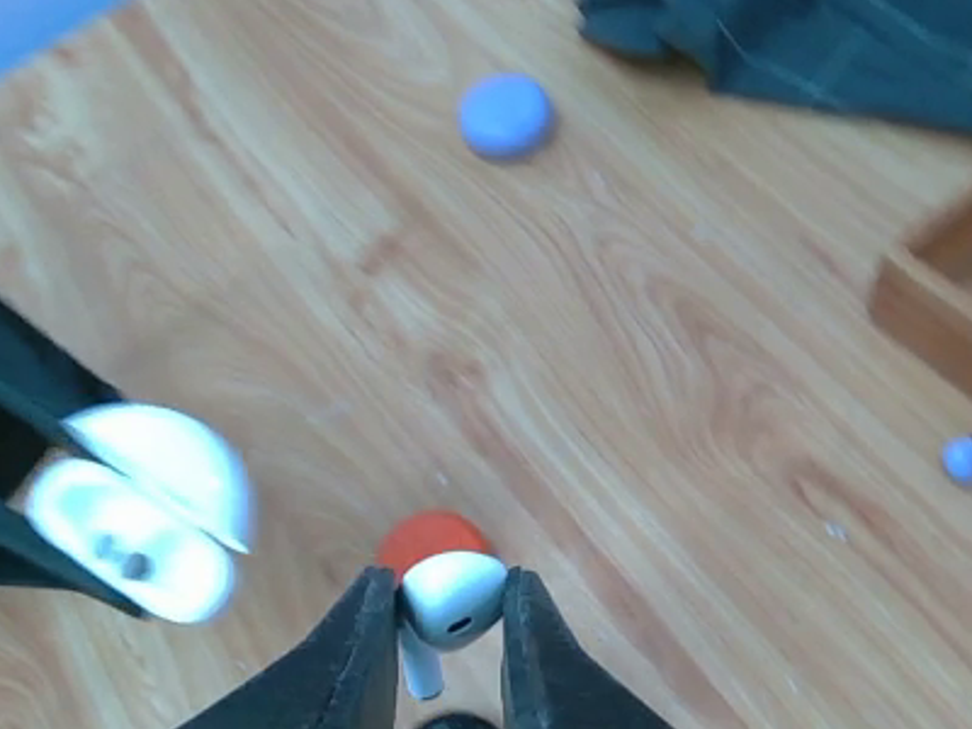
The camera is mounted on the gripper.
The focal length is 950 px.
Measure the width of the purple puck at x=504, y=112 from the image. I need it in cm.
Answer: 4.9 cm
Guess how far the purple puck at x=504, y=112 is from the lens. I need it in cm.
Answer: 49.6 cm
